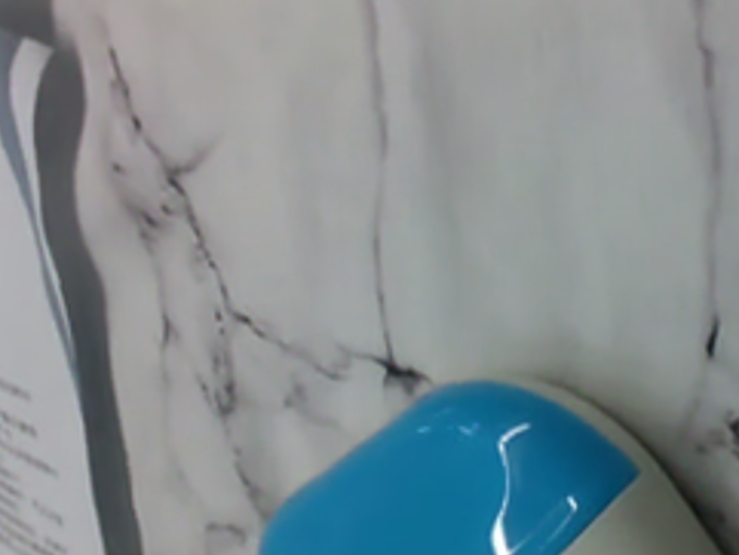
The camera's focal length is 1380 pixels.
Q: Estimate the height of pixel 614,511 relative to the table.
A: It's 2.1 centimeters up.
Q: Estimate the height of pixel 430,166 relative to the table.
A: Its height is 0.0 centimeters.
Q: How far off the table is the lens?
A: It's 23.2 centimeters up.
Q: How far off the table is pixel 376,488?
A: Its height is 2.5 centimeters.
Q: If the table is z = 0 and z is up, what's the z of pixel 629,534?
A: Its height is 2.1 centimeters.
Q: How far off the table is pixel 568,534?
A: It's 2.6 centimeters up.
